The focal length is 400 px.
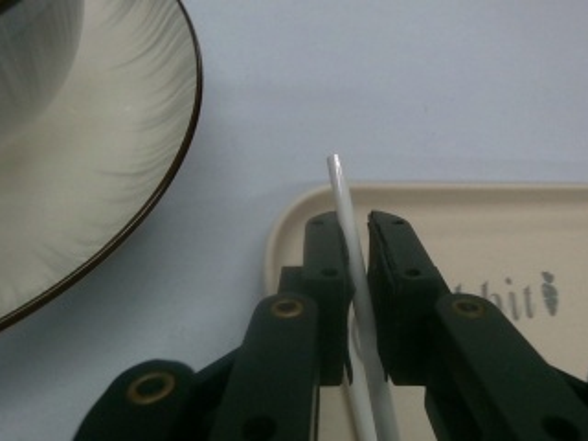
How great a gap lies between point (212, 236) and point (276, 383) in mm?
87

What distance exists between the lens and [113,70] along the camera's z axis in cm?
14.6

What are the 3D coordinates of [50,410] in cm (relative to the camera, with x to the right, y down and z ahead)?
(-6.1, 4.8, 10.3)

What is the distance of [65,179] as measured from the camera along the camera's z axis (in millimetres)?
125

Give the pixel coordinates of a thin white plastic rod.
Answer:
(350,241)

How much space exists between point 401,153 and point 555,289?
0.089 m

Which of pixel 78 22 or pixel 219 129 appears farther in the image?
pixel 219 129

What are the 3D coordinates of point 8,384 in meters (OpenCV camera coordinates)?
(-0.072, 0.041, 0.103)

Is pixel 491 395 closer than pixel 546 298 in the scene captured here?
Yes

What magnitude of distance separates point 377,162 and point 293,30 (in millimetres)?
81

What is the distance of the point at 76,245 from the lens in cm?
10.8

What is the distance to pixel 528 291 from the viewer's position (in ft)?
0.527

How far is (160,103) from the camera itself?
0.443 ft

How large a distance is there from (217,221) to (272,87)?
0.071 meters

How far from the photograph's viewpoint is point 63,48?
3.67 inches

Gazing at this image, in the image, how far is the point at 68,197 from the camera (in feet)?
0.400

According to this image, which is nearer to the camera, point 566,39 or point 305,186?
point 305,186

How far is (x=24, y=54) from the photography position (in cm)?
8.0
